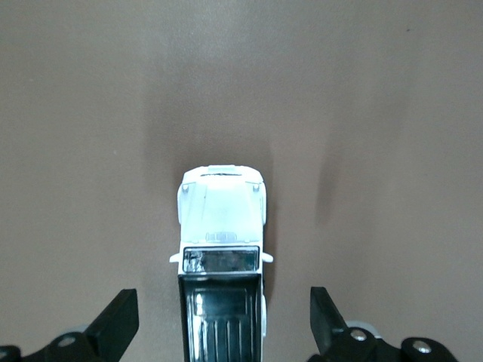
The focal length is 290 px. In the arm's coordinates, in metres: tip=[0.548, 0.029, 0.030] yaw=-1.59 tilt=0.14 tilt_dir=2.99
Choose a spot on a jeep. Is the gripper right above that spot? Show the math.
Jeep: at (220, 257)
Spot straight below the gripper: (225, 294)
Offset right in the image ≈ 0.000 m
Offset up in the image ≈ 0.025 m
Image right, in the arm's axes = (cos(yaw), sin(yaw)) = (cos(-1.59), sin(-1.59)) = (-0.019, -1.000)
Image up, in the arm's axes = (-sin(yaw), cos(yaw)) = (1.000, -0.019)
Move = offset right × image right + offset up × image up = 0.000 × (-0.019, -1.000) + 0.025 × (1.000, -0.019) = (0.025, 0.000) m
Goal = tip + move = (0.548, 0.029) + (0.025, 0.000) = (0.573, 0.029) m
Distance to move = √(0.025² + 0.000²) = 0.025 m
Lined up (within 0.02 m)? 0.025 ≥ 0.02, so no
